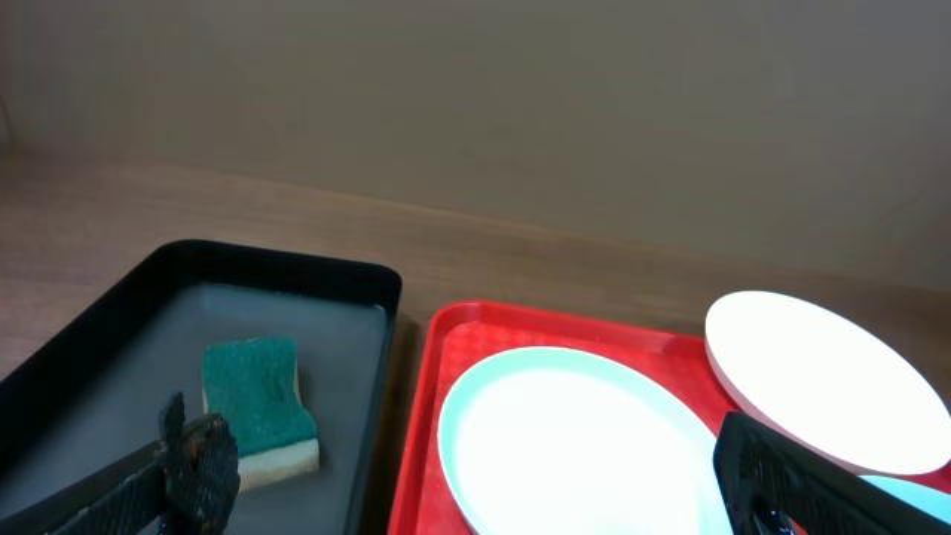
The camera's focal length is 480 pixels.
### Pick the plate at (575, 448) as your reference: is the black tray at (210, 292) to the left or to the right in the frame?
left

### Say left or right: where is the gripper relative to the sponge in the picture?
right

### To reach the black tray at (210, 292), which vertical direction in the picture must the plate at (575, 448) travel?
up

